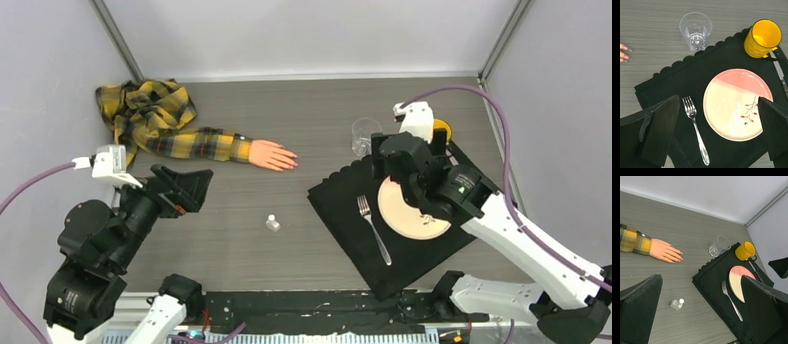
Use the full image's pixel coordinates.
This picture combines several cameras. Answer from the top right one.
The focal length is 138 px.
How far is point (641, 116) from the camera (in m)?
0.086
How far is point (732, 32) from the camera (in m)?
0.462
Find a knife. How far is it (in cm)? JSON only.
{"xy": [783, 84], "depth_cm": 43.9}
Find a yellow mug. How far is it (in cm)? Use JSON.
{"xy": [763, 38], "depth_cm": 43.1}
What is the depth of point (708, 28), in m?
0.376
